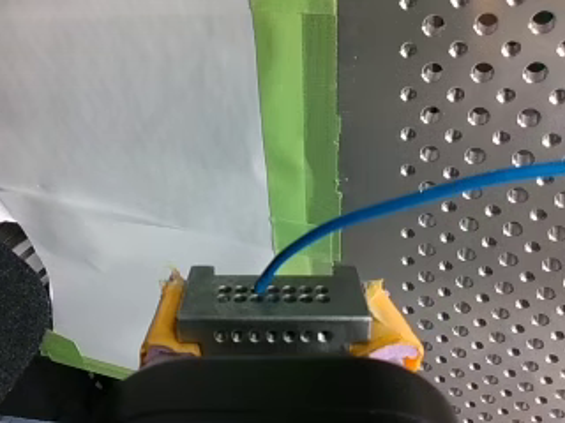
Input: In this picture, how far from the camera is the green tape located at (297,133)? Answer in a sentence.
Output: Along the camera's viewing axis, the green tape located at (297,133) is 279 millimeters out.
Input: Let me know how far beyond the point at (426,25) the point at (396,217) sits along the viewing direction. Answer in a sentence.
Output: Taking the point at (426,25) as the reference, the point at (396,217) is farther away by 64 millimeters.
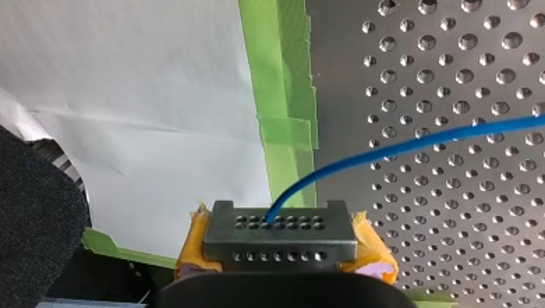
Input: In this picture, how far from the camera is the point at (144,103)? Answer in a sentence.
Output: Along the camera's viewing axis, the point at (144,103) is 353 millimeters out.
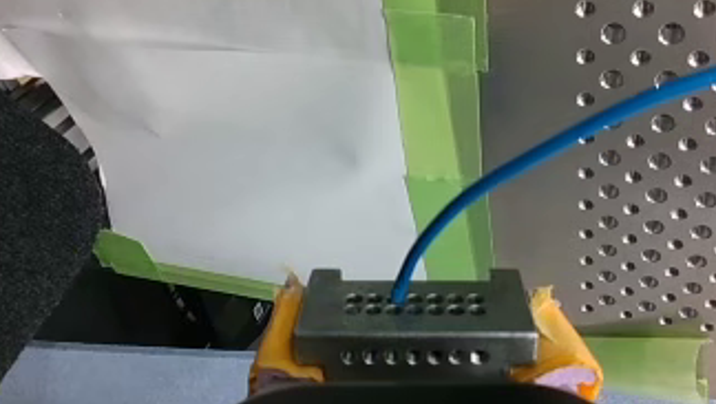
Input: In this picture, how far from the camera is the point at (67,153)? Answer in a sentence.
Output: Along the camera's viewing axis, the point at (67,153) is 491 millimeters out.
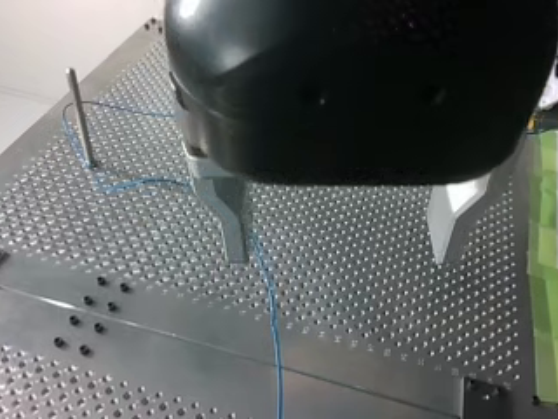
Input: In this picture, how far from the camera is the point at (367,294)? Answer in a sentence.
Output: Along the camera's viewing axis, the point at (367,294) is 675 millimeters out.
